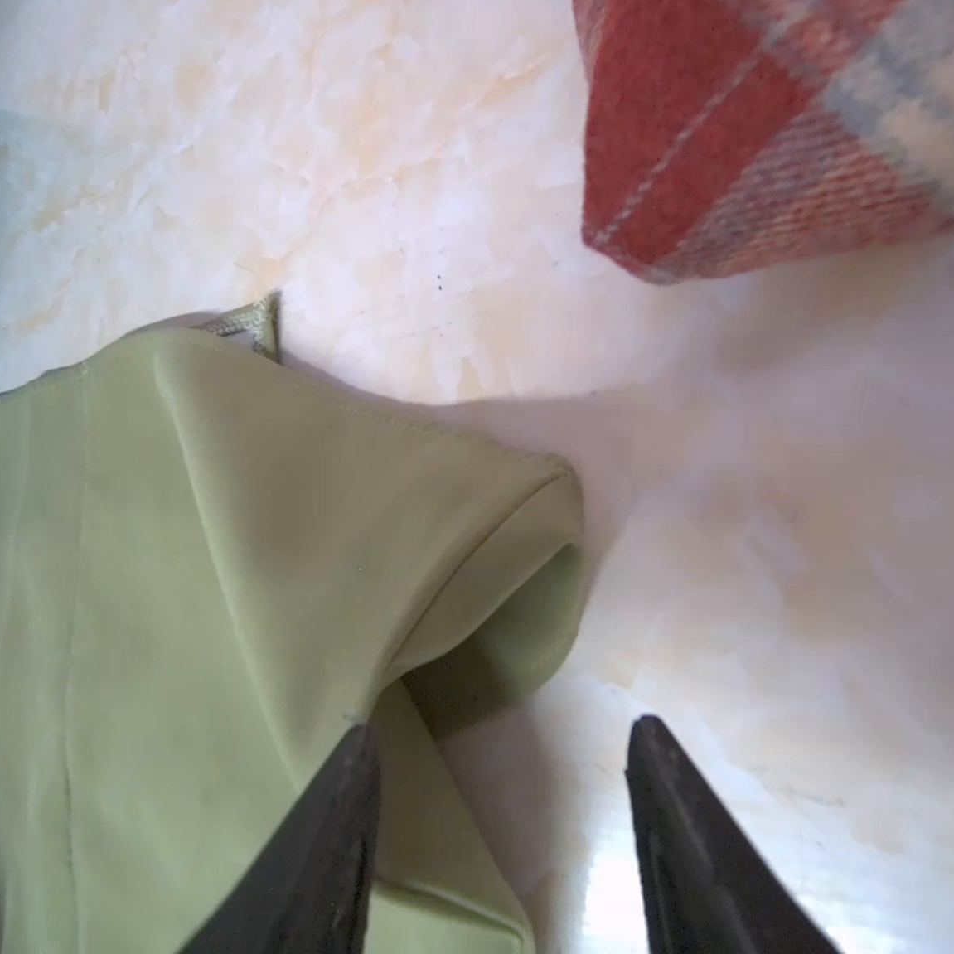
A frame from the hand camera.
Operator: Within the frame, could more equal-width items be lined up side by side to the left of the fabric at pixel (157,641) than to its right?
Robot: No.
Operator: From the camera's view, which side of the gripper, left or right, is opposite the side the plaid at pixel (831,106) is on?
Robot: Left.
